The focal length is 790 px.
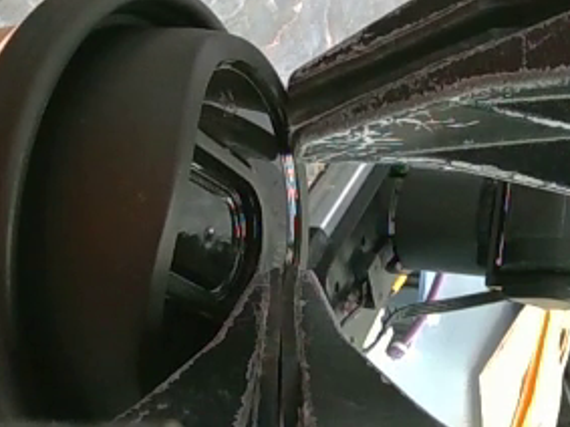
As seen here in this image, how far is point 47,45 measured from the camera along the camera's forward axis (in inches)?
4.48

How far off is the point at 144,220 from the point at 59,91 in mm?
25

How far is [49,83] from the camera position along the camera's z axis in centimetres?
11.2

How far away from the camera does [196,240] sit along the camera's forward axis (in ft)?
0.421

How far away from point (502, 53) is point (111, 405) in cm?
8.1

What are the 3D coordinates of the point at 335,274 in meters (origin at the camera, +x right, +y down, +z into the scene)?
(0.026, 0.032, 0.418)

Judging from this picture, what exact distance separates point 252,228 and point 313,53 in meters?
0.266

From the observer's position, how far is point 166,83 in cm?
11.6

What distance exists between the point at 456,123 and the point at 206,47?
1.89 inches

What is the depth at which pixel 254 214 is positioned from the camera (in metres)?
0.147

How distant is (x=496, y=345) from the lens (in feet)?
2.579

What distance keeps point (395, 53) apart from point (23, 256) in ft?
0.239

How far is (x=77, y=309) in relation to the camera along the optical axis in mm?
110

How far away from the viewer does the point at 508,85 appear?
126 millimetres

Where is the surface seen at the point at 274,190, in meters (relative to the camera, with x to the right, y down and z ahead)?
(-0.002, -0.005, 0.152)

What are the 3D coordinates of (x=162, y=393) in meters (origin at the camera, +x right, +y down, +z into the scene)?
(-0.014, 0.021, 0.091)

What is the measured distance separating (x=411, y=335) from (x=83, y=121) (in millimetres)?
462

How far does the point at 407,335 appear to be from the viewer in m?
0.542
